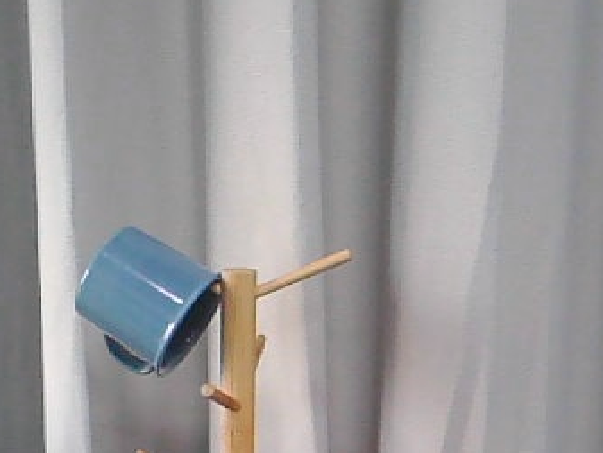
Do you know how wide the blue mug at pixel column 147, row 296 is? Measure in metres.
Close to 0.081 metres.
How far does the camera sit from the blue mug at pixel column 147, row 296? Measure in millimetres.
Roughly 538 millimetres.
